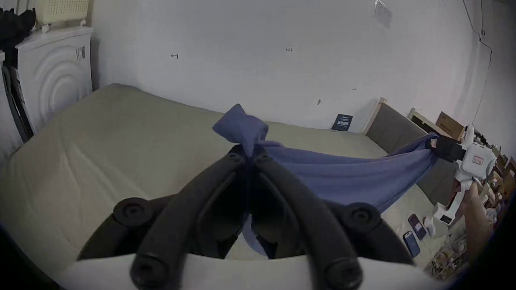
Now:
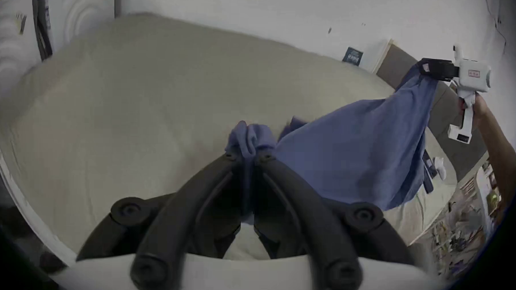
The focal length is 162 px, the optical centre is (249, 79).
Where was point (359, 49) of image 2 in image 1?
[349, 114]
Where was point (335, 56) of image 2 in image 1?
[325, 126]
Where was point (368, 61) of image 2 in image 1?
[357, 124]
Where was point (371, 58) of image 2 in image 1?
[361, 120]
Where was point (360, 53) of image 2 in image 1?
[350, 117]
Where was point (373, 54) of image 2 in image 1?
[363, 115]
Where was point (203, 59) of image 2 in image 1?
[185, 175]
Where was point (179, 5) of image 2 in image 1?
[158, 81]
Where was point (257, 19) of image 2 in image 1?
[241, 99]
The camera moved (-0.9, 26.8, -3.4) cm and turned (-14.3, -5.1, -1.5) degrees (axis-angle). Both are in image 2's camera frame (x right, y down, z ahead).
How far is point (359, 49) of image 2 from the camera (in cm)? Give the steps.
Same point in image 1: (349, 114)
Lens distortion: too large to triangulate
Depth by eye ≈ 112.5 cm
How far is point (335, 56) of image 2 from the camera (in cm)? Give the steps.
Same point in image 1: (325, 126)
Lens distortion: too large to triangulate
Depth by eye ≈ 116.5 cm
